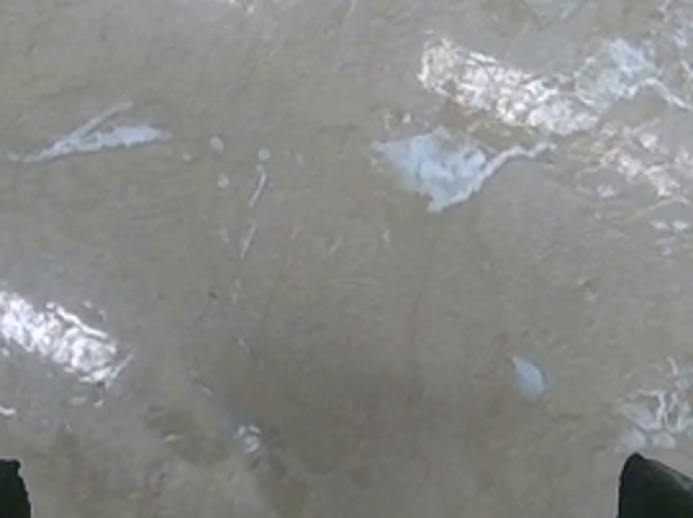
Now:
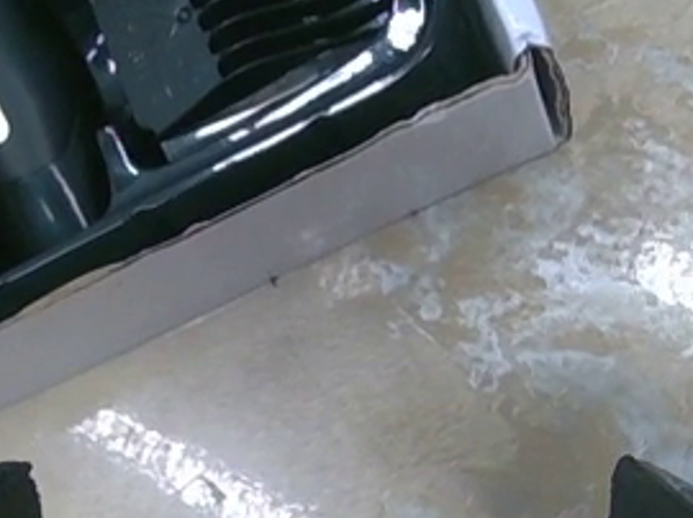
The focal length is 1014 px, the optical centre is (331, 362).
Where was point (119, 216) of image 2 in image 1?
out of view
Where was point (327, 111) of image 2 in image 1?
out of view
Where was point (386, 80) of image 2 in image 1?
out of view
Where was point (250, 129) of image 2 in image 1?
out of view
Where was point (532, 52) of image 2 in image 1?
out of view
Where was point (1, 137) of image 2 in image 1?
out of view
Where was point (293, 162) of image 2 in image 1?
out of view
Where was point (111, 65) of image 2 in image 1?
out of view
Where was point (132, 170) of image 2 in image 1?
out of view
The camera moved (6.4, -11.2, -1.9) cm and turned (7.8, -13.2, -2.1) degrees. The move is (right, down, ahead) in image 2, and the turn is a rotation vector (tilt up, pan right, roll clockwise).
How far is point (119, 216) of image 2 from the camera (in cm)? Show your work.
In image 1: out of view, so can't triangulate
Depth: about 17.7 cm
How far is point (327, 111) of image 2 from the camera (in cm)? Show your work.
In image 1: out of view, so can't triangulate
Depth: about 16.7 cm
